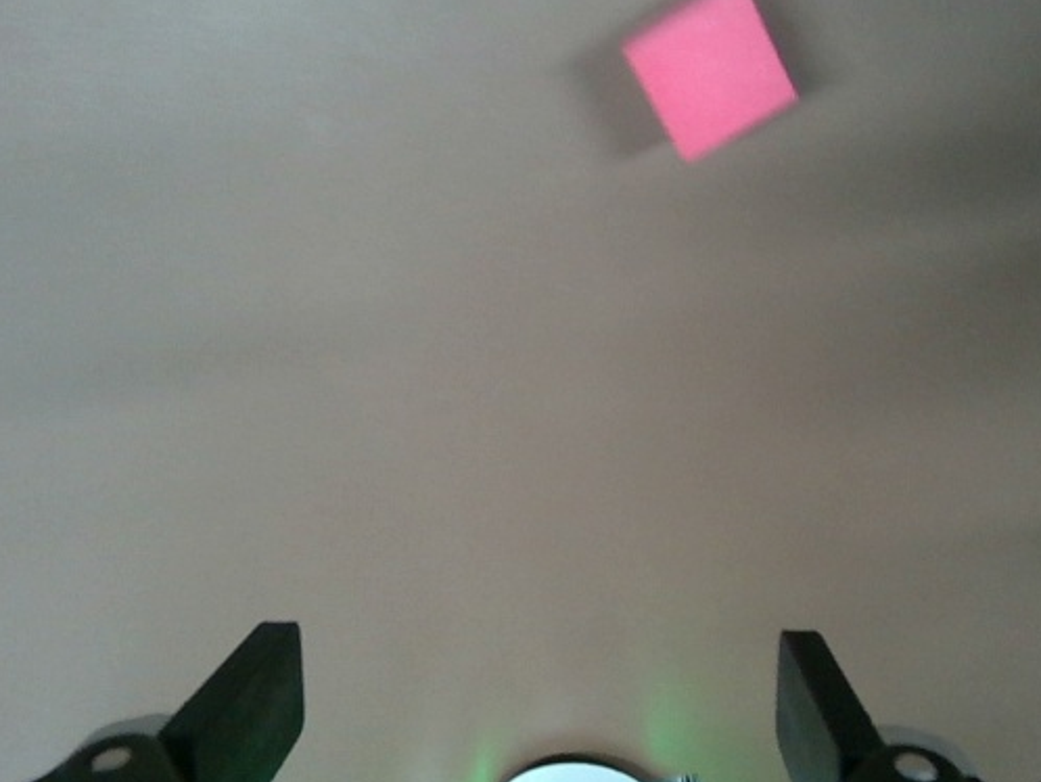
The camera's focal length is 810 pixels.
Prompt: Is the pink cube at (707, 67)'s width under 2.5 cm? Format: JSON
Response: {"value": false}

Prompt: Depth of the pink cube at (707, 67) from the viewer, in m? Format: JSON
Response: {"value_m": 0.373}

